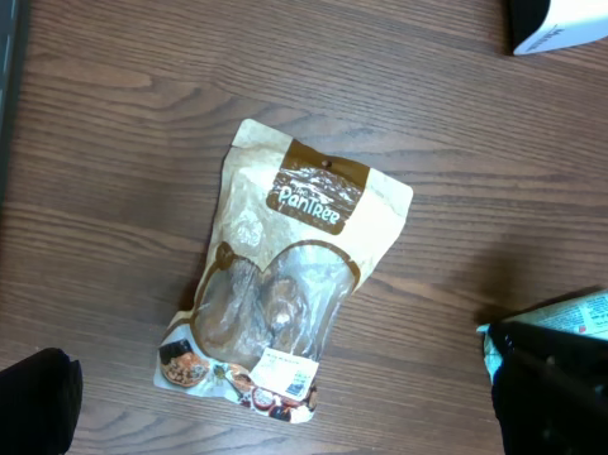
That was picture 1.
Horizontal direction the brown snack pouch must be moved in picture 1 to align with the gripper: left.
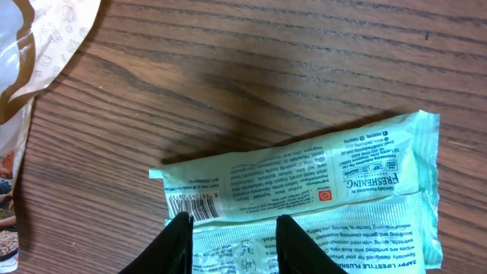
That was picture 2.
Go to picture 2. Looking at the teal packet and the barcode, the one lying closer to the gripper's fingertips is the barcode.
